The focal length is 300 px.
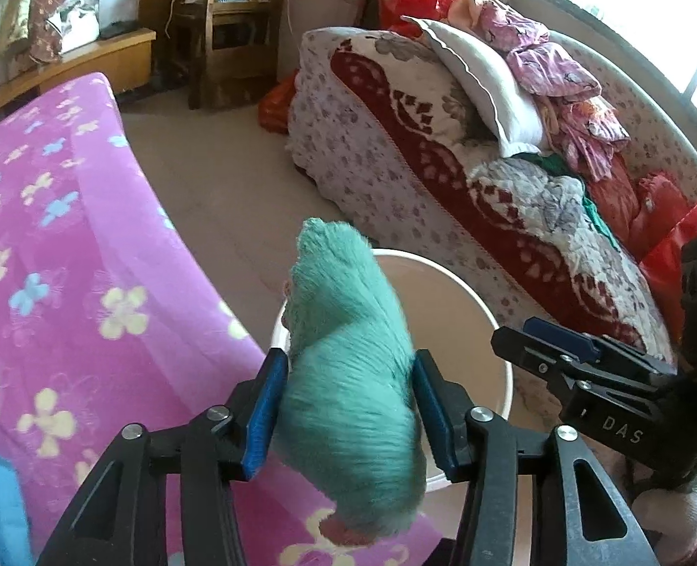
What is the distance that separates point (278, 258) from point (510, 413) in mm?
738

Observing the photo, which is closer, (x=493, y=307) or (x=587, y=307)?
(x=587, y=307)

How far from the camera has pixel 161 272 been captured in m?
0.172

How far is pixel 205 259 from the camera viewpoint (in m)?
0.705

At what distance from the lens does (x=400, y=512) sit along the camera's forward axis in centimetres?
6.6

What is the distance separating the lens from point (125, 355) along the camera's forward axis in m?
0.136

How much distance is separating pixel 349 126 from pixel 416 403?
703mm

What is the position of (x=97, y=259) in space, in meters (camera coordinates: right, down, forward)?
(-0.180, -0.017, 0.160)

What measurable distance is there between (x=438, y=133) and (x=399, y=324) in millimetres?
529

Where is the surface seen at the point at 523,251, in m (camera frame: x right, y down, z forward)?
(0.311, -0.057, 0.471)

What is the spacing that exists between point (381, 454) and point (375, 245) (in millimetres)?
789

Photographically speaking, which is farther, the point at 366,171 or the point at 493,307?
the point at 366,171

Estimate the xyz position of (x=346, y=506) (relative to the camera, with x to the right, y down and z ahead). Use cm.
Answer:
(-0.1, 6.2, 6.7)

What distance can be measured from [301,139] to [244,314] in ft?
1.795

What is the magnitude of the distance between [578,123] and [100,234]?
952 millimetres

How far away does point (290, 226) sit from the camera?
2.725 ft

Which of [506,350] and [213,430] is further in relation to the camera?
[506,350]

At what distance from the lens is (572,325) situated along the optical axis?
0.444m

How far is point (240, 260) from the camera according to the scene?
0.730m

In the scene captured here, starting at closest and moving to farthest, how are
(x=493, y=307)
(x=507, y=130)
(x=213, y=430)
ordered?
(x=213, y=430)
(x=507, y=130)
(x=493, y=307)

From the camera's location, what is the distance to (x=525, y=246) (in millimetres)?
467

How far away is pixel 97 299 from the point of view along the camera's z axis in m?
0.146

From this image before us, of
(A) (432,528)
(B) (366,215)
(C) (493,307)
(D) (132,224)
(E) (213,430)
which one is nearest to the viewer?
(E) (213,430)
